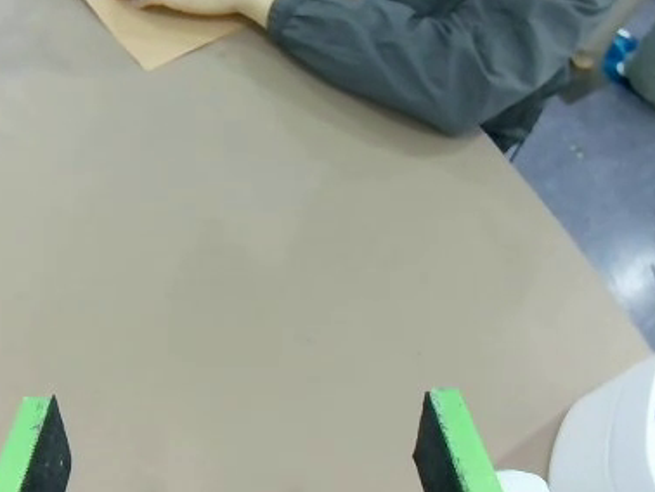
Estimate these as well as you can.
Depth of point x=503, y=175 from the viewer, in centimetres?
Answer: 60.2 centimetres.
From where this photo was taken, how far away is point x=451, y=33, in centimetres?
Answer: 54.8 centimetres.
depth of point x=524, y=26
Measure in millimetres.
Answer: 540 millimetres.
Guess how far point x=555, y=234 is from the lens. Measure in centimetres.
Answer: 58.1 centimetres.
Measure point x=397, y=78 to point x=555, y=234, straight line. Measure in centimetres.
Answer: 21.0 centimetres.
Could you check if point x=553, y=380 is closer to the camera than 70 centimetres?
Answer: Yep.
